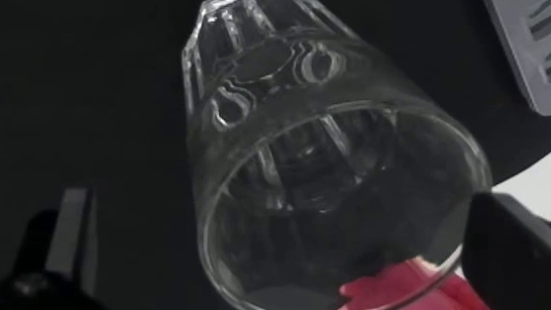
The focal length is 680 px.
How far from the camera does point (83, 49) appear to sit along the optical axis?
269 millimetres

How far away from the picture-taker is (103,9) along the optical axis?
0.861 ft

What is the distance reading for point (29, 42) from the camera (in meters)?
0.262

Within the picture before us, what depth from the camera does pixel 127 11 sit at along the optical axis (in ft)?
0.871

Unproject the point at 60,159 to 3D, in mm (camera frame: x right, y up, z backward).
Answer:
(-97, -2, -296)

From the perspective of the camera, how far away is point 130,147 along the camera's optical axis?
300 millimetres

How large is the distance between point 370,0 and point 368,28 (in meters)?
0.012

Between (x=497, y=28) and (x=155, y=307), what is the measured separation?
0.695 ft

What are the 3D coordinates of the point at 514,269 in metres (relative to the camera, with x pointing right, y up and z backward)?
(0.047, -0.023, -0.149)

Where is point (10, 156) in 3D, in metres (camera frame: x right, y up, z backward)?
(-0.118, -0.001, -0.289)

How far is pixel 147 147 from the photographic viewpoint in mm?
302

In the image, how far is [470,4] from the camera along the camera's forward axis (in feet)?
0.983

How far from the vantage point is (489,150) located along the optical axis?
0.346 meters

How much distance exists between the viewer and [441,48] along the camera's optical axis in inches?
12.14
